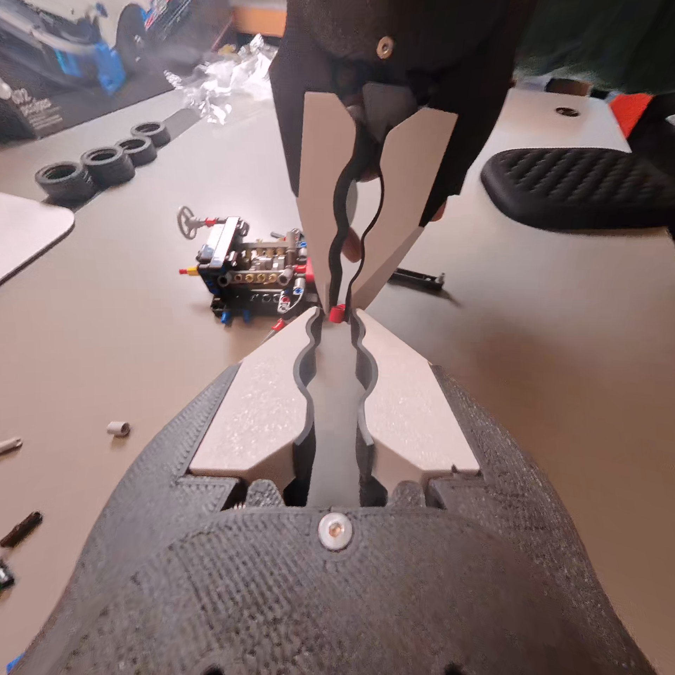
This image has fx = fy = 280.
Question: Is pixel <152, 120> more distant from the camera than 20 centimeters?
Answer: yes

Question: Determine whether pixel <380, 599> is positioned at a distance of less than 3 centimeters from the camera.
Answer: no

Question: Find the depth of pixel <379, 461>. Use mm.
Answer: Pixel <379, 461> sits about 69 millimeters away.

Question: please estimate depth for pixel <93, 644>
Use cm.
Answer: Estimated at 3.8 centimeters.

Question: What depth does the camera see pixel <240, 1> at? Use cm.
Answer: Maybe 52.4 centimeters.

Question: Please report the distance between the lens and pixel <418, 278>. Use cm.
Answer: 22.7 centimeters, roughly.

